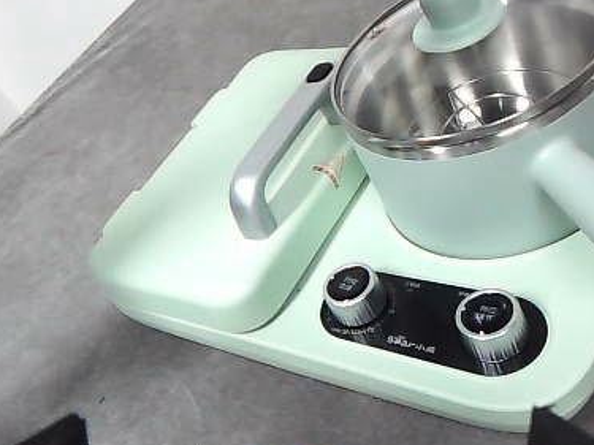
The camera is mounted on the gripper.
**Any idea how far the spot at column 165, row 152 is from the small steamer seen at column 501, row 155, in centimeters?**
47.4 centimeters.

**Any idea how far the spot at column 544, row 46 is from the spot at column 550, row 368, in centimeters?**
18.5 centimeters.

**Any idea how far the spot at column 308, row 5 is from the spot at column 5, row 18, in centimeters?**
78.0 centimeters.

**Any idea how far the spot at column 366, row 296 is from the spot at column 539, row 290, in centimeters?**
9.3 centimeters.

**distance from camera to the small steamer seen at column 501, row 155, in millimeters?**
353 millimeters.

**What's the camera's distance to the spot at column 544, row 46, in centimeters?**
41.2 centimeters.

